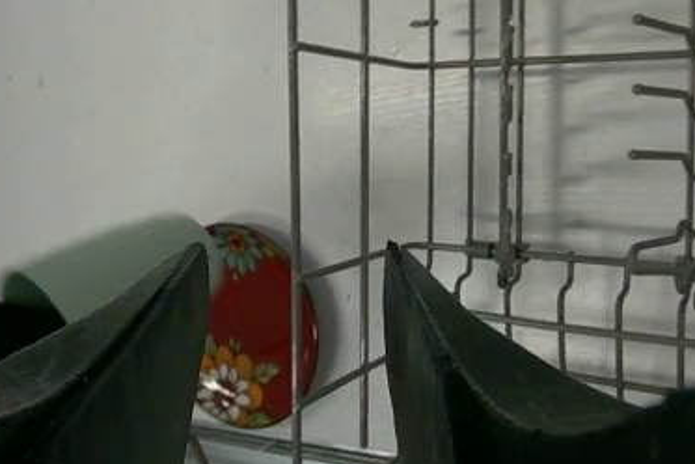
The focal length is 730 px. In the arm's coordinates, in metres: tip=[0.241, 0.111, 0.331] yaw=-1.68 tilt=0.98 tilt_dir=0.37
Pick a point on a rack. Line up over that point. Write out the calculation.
Rack: pixel (509, 64)
Where the gripper would land: (639, 182)
Error right in the picture ~ -0.071 m
Error up in the picture ~ 0.070 m
Picture right, in the arm's axes = (cos(yaw), sin(yaw)) = (cos(-1.68), sin(-1.68)) = (-0.109, -0.994)
Picture up, in the arm's axes = (-sin(yaw), cos(yaw)) = (0.994, -0.109)
Move = error right * picture right + error up * picture up = -0.071 * (-0.109, -0.994) + 0.070 * (0.994, -0.109) = (0.077, 0.063) m
New position = tip + move = (0.241, 0.111) + (0.077, 0.063) = (0.318, 0.174) m
Distance to move = sqrt(0.077**2 + 0.063**2) = 0.099 m
Lined up already (within 0.02 m)? 0.099 >= 0.02, so no
